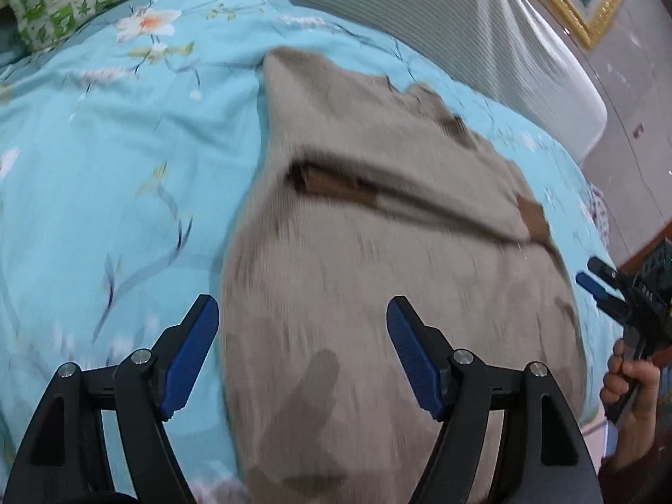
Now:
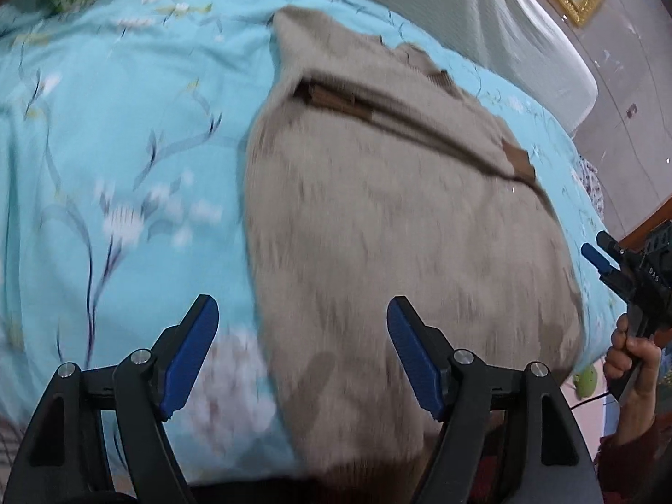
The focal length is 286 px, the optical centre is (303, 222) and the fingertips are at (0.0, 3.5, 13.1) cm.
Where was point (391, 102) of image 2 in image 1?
[401, 181]
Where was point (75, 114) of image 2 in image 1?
[29, 215]
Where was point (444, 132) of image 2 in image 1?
[458, 210]
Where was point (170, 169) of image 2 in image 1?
[131, 312]
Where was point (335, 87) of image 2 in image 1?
[334, 169]
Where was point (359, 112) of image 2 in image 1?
[361, 196]
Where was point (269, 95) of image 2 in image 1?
[251, 185]
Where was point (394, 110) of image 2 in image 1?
[403, 192]
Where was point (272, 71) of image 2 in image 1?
[259, 141]
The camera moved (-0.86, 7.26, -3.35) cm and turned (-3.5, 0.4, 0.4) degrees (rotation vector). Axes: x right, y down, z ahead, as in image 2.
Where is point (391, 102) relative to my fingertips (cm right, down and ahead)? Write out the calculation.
Same point in image 1: (401, 181)
Lens distortion: too large to triangulate
Depth: about 26.4 cm
Right of the camera: about 9.0 cm
Down from the camera: about -12.3 cm
From the fingertips = (right, down, depth) - fingertips = (9.0, -12.3, 26.4) - (0.0, 3.5, 13.1) = (9.0, -15.8, 13.3) cm
Would closing now pinch that exact spot? no
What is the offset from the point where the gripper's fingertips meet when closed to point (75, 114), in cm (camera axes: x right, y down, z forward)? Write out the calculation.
Same point in image 1: (29, 215)
Lens distortion: too large to triangulate
Depth: about 14.8 cm
Right of the camera: about -16.8 cm
Down from the camera: about -7.9 cm
From the fingertips = (right, down, depth) - fingertips = (-16.8, -7.9, 14.8) - (0.0, 3.5, 13.1) = (-16.8, -11.4, 1.7) cm
Would closing now pinch that exact spot? no
